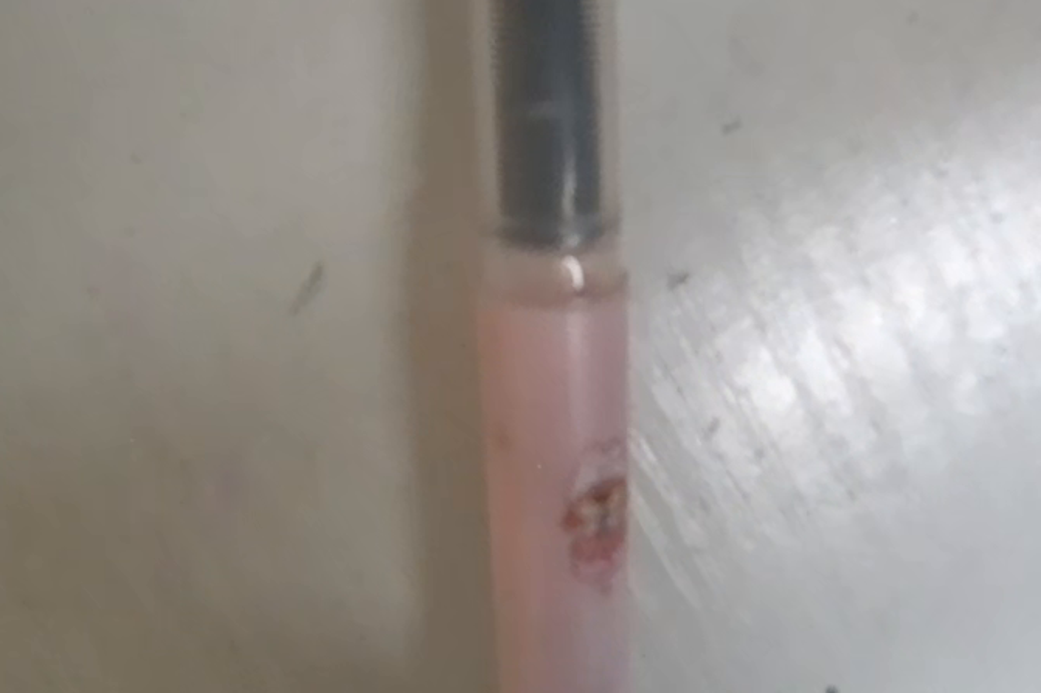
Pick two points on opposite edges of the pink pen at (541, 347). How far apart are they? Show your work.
Actual size ≈ 1.2 cm
Edges: (480, 348), (625, 346)
Apparent size = √((625 − 480)² + (348 − 346)²) = 145 px
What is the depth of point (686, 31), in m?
0.08
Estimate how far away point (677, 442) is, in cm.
9.3
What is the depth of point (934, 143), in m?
0.09
